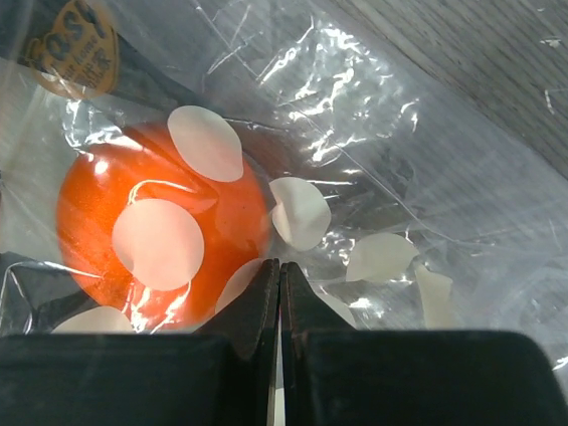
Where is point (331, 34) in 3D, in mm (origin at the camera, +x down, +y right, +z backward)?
(-63, 17, -141)

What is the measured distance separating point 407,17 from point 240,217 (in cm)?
8.7

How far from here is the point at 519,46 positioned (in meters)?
0.126

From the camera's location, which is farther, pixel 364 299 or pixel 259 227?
pixel 364 299

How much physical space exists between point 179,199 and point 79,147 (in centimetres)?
3.7

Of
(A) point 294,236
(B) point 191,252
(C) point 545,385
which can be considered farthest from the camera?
(A) point 294,236

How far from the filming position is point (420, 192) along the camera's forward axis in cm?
15.1

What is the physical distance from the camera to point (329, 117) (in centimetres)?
15.1

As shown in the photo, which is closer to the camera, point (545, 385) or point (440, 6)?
point (545, 385)

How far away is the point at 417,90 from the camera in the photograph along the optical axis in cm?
13.9

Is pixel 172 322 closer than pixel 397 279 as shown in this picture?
Yes

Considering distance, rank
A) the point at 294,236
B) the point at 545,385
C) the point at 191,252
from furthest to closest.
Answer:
the point at 294,236
the point at 191,252
the point at 545,385

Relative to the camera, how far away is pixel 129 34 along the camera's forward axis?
0.535 ft

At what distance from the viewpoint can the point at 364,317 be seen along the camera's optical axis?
6.54 inches

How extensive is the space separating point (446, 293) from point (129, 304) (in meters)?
0.120

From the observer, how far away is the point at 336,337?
0.126 ft

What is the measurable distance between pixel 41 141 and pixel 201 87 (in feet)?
0.206

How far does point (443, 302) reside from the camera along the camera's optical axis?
15.9 cm

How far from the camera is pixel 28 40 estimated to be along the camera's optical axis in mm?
106

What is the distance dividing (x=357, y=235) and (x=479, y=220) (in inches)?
1.81

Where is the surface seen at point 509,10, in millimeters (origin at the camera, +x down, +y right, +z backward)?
(-63, 70, -123)

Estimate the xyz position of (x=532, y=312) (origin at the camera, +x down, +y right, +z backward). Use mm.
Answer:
(39, 97, -152)

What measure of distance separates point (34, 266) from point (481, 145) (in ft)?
0.522
